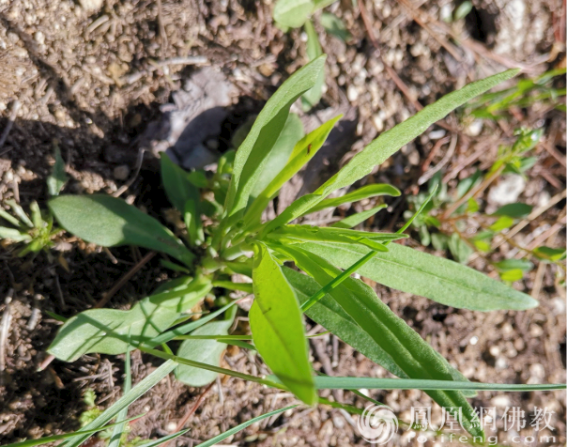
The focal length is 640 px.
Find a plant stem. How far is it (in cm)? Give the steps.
Position in the image: (473, 192)
Edges: (439, 219), (505, 165)
Span in the image = √((505 − 439)² + (219 − 165)²) = 85 px
Actual span ≈ 2.5 cm
Distance = focal length × actual span ÷ span in the image = 640 × 2.5 ÷ 85 = 18.8 cm
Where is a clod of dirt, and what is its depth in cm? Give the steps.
Position in the image: (191, 120)
Edges: (169, 156), (222, 73)
Span in the image = √((222 − 169)² + (156 − 73)²) = 98 px
Actual span ≈ 2.5 cm
Distance = focal length × actual span ÷ span in the image = 640 × 2.5 ÷ 98 = 16.3 cm
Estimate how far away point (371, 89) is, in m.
0.188
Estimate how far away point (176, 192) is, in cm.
15.3
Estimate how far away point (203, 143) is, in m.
0.164
